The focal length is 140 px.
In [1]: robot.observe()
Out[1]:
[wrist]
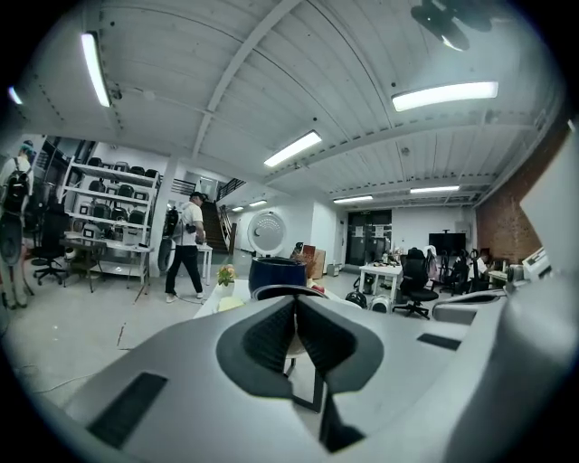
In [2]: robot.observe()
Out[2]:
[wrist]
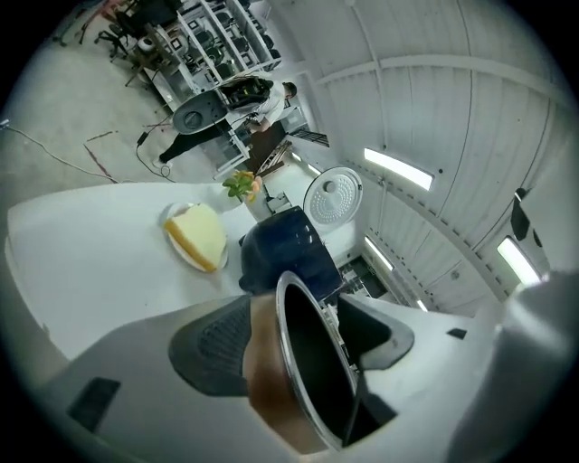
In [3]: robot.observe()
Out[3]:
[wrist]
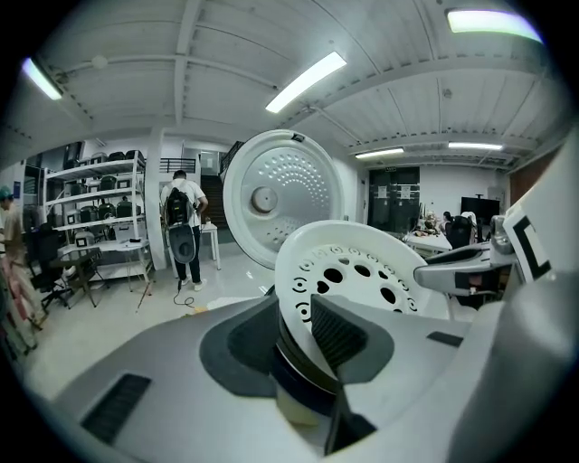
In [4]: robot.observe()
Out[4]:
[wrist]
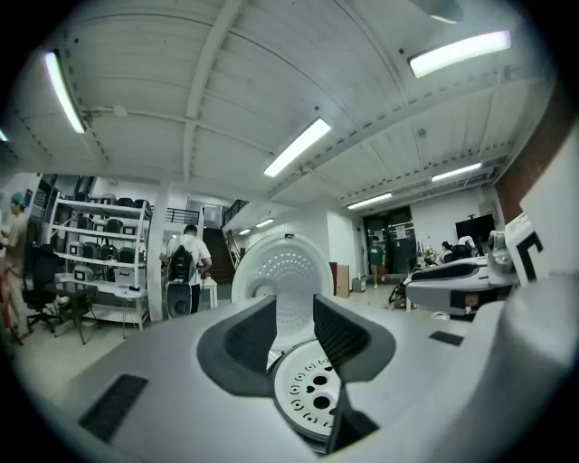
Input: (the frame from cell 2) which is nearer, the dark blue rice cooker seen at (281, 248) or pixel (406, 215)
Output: The dark blue rice cooker seen at (281, 248)
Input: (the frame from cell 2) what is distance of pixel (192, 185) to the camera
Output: 0.3 m
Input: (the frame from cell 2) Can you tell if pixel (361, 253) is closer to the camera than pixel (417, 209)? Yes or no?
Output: No
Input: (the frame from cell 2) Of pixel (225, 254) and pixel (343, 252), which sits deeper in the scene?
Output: Pixel (343, 252)
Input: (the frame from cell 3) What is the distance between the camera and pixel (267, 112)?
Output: 2.0 m
